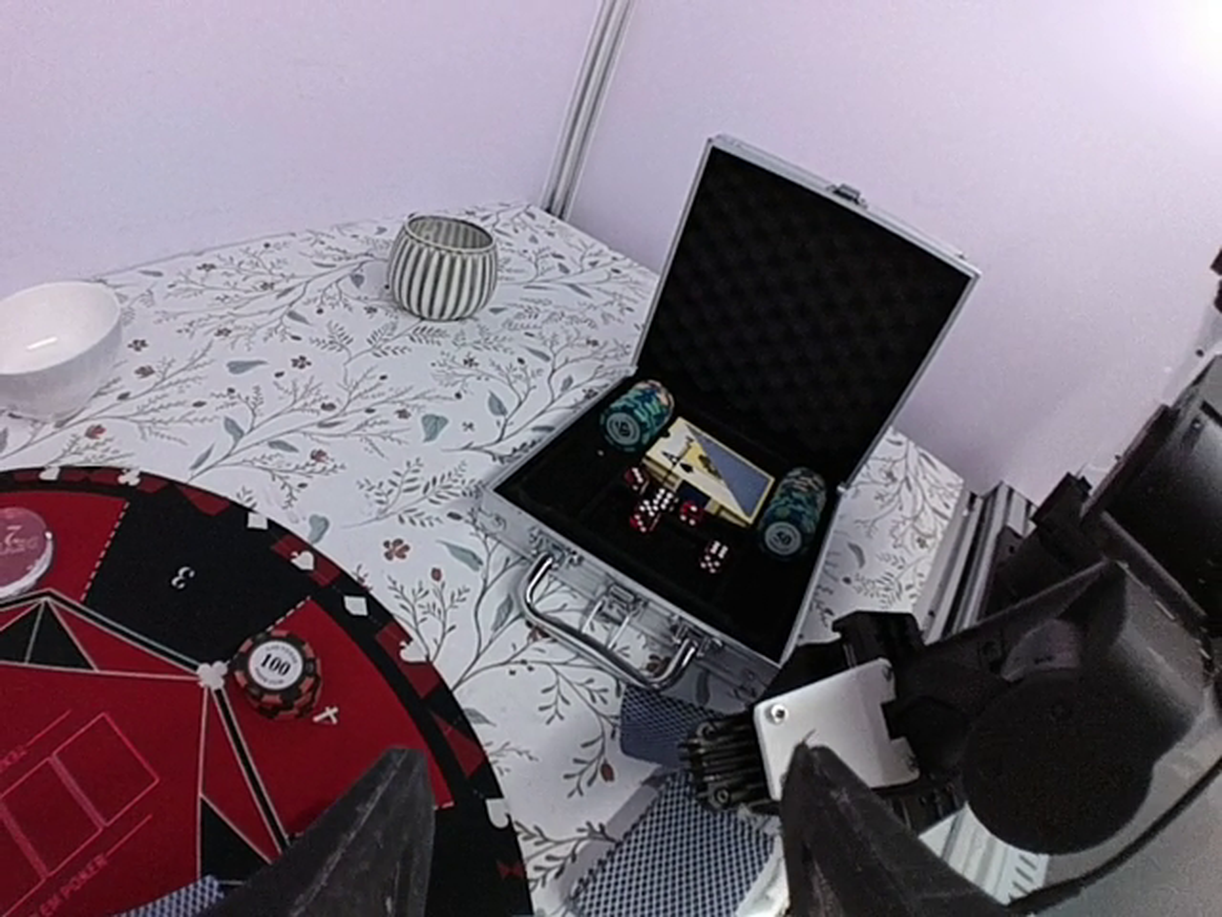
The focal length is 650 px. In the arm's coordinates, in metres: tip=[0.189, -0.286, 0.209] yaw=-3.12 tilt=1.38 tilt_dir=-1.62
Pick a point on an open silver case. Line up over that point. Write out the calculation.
Open silver case: pixel (594, 595)
Going straight down, the gripper lands: below the image
Offset right in the image ~ 0.054 m
Offset up in the image ~ 0.205 m
Image right, in the arm's axes = (cos(yaw), sin(yaw)) = (cos(-3.12), sin(-3.12)) = (-1.000, -0.022)
Image up, in the arm's axes = (-sin(yaw), cos(yaw)) = (0.022, -1.000)
Move = offset right * image right + offset up * image up = 0.054 * (-1.000, -0.022) + 0.205 * (0.022, -1.000) = (-0.049, -0.206) m
New position = tip + move = (0.189, -0.286) + (-0.049, -0.206) = (0.140, -0.492) m
Distance to move = sqrt((-0.049)**2 + (-0.206)**2) = 0.212 m
Lined up before the move (within 0.02 m)? 0.212 >= 0.02, so no
